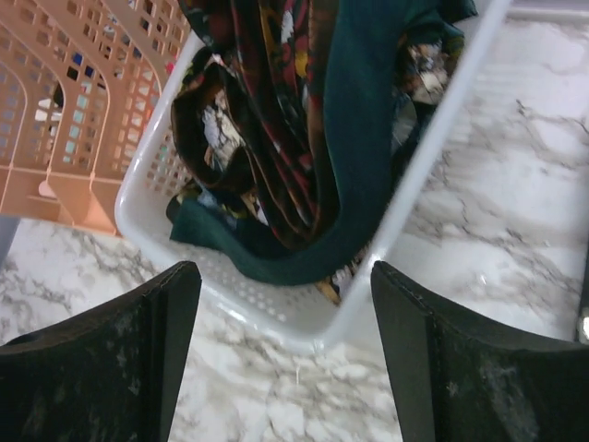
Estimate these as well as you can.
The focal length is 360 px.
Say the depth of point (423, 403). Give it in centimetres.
8.6 centimetres
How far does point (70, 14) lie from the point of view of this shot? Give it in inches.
14.3 inches
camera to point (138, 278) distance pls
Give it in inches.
18.7 inches
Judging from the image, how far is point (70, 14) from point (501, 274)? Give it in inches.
19.0 inches
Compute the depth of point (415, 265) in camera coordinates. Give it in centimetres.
34.3 centimetres
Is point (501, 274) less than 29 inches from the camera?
yes
